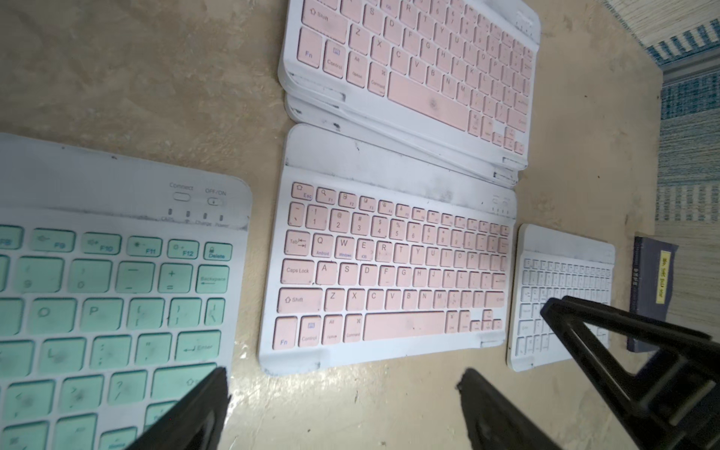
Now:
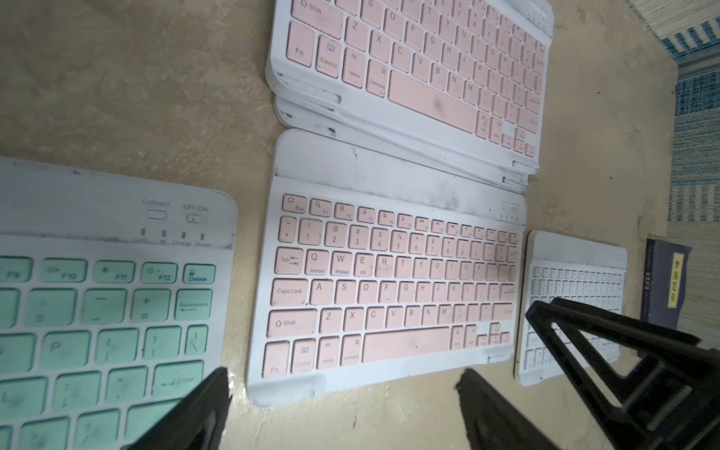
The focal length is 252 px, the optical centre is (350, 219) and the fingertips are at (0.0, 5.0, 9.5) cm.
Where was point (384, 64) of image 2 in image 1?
[384, 66]
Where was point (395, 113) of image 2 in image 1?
[394, 111]
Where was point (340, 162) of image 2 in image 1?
[344, 155]
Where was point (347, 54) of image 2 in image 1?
[351, 57]
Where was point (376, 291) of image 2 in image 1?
[376, 274]
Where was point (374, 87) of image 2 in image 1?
[375, 87]
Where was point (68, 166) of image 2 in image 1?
[106, 152]
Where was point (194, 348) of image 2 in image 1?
[212, 319]
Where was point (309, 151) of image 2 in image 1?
[316, 144]
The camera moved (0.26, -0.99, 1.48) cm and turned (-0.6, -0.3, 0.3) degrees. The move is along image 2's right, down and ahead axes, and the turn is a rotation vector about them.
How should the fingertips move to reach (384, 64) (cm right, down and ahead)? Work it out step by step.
Match in image 1: (384, 66)
Lens distortion: small
Corrected for the turn = (384, 66) rotated by (0.6, 0.3, -0.3) degrees = (385, 62)
Disparity in y = 62 - 64 = -2 px, too small to triangulate
Depth: about 15.7 cm
Right of the camera: about 2.1 cm
Down from the camera: about -9.1 cm
Offset = (right, down, depth) - fingertips = (2.1, -9.1, 15.7) - (0.0, 5.0, 9.5) = (2.1, -14.1, 6.2) cm
If I closed now, would that point be between the fingertips? no
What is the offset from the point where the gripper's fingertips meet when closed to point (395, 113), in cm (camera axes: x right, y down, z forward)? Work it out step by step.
Match in image 1: (394, 111)
Lens distortion: small
Corrected for the turn = (394, 111) rotated by (0.6, 0.3, -0.3) degrees = (395, 108)
Disparity in y = 108 - 113 = -5 px, too small to triangulate
Depth: about 16.3 cm
Right of the camera: about 2.9 cm
Down from the camera: about -6.4 cm
Offset = (right, down, depth) - fingertips = (2.9, -6.4, 16.3) - (0.0, 5.0, 9.5) = (2.9, -11.4, 6.8) cm
If I closed now, would that point be between the fingertips? no
